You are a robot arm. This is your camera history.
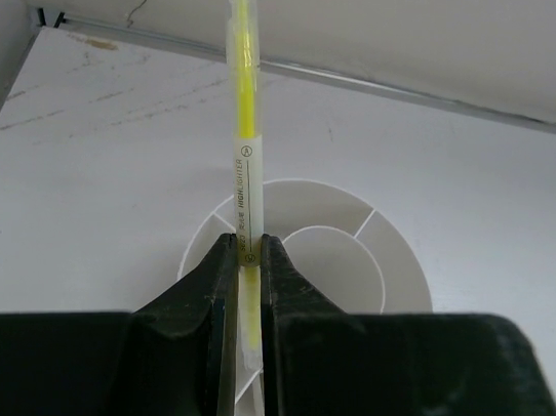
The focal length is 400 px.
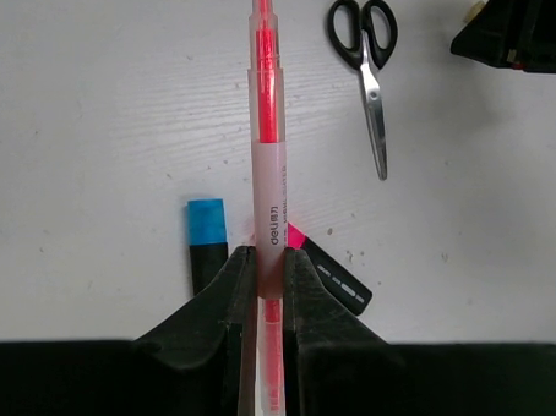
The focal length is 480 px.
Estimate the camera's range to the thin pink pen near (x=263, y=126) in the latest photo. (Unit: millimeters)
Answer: 135
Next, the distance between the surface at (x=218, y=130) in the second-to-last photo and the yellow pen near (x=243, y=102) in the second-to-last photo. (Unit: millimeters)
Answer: 261
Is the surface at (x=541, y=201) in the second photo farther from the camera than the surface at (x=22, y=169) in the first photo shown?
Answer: Yes
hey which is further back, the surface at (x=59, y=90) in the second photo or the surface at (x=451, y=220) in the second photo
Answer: surface at (x=451, y=220) in the second photo
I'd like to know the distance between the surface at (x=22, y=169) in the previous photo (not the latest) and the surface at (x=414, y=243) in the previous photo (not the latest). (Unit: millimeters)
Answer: 335
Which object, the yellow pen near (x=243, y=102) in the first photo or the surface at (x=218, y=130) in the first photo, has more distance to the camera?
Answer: surface at (x=218, y=130) in the first photo
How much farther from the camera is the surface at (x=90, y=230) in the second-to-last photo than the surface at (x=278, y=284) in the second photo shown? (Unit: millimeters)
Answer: 159
